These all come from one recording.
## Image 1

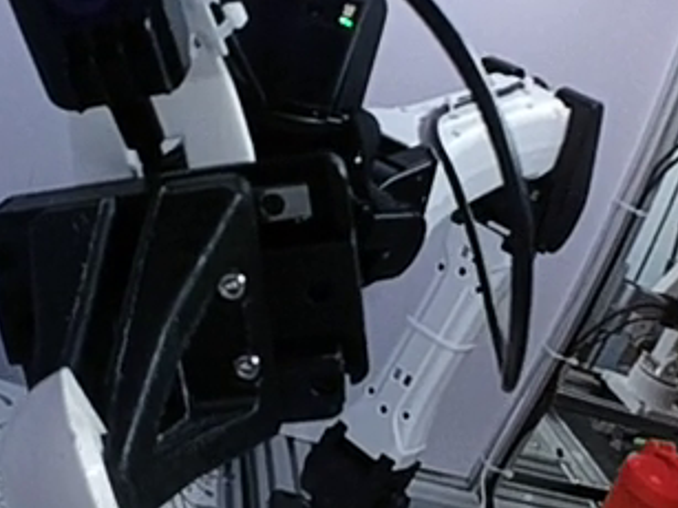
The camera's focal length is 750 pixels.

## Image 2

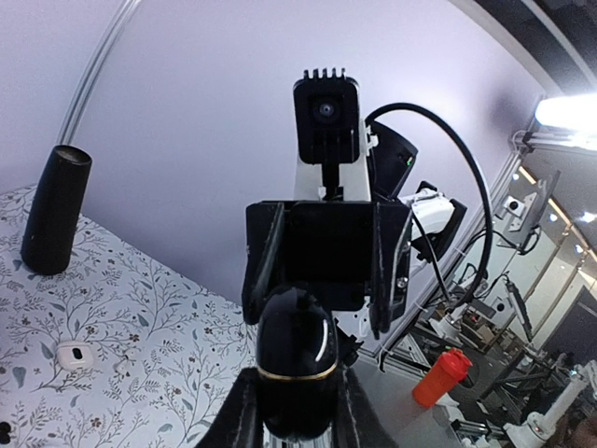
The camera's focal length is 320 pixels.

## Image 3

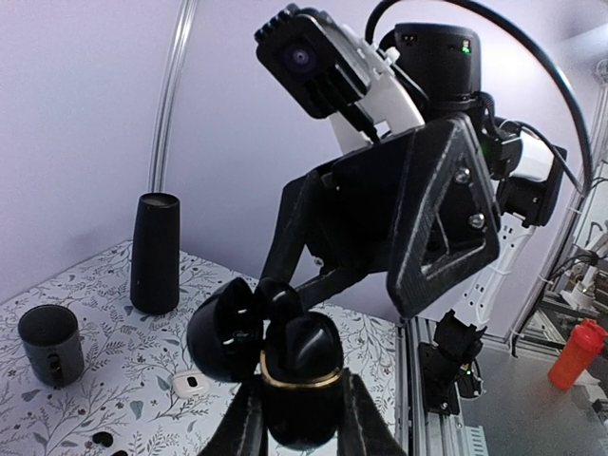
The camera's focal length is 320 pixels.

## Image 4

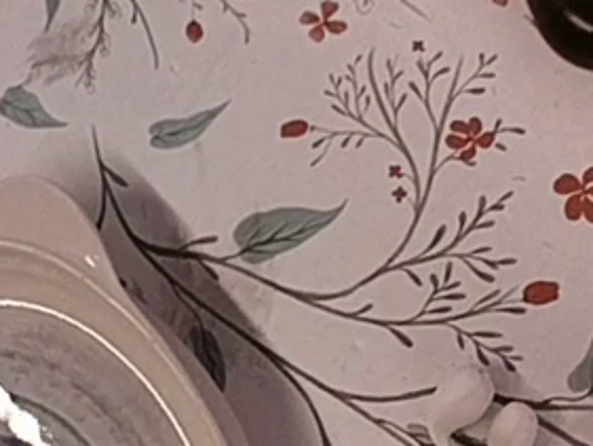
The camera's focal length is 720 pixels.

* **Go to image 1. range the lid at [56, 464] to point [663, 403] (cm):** 144.3
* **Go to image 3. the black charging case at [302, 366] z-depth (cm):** 7.3
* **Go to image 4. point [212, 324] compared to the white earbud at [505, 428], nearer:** white earbud at [505, 428]
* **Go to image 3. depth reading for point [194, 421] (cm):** 36.4
